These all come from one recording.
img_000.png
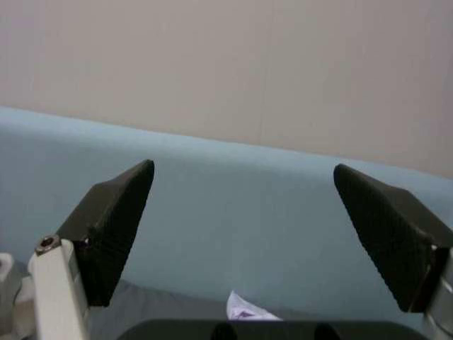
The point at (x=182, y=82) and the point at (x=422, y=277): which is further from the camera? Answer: The point at (x=182, y=82)
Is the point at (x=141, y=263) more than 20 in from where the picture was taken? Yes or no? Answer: Yes
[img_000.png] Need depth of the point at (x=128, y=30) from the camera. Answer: 26.3 in
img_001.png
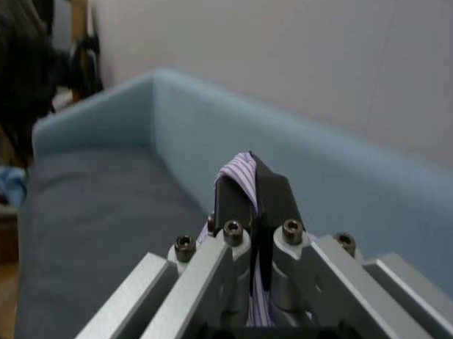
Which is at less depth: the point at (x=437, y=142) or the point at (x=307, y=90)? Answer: The point at (x=437, y=142)
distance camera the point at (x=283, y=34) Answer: 27.9 in
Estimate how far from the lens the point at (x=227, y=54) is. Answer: 36.0 in
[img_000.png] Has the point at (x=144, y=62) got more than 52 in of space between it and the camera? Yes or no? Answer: No
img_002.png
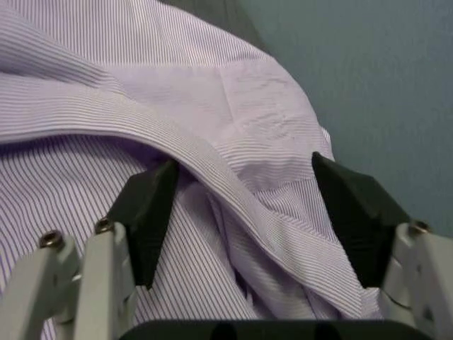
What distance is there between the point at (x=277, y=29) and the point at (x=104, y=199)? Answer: 17.1 in
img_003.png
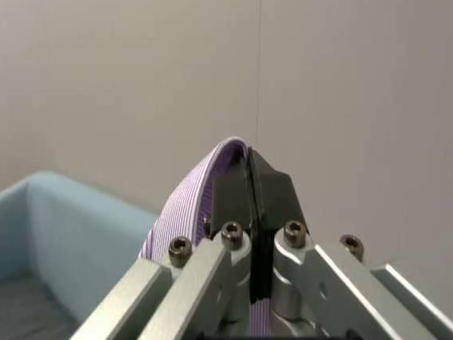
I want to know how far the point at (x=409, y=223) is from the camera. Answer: 18.2 in
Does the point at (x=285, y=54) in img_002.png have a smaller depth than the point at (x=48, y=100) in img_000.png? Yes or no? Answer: Yes
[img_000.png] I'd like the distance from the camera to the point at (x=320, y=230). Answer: 27.6 in
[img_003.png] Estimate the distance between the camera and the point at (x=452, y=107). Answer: 16.4 in
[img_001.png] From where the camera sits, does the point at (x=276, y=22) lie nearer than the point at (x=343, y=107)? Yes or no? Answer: No
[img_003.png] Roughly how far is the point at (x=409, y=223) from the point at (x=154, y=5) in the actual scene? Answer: 28.8 in
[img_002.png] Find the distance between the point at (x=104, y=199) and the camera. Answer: 5.4 in
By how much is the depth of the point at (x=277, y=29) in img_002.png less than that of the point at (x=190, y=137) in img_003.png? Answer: 9.4 in
